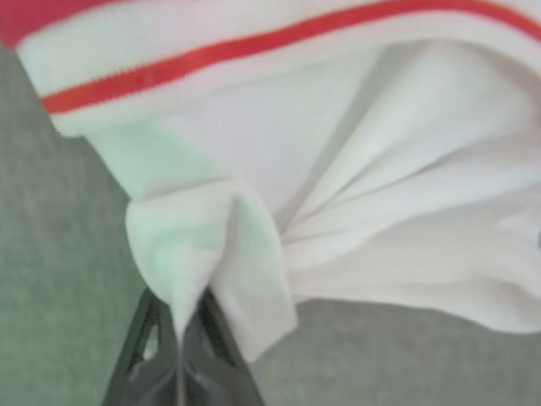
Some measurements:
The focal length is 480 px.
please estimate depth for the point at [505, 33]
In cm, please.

10.1 cm

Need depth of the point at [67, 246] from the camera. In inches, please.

3.6 in

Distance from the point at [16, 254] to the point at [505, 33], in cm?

10.6 cm

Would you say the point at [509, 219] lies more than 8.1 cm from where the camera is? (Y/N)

Y

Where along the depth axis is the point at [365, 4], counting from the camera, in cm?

9.5 cm

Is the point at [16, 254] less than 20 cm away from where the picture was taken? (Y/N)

Y

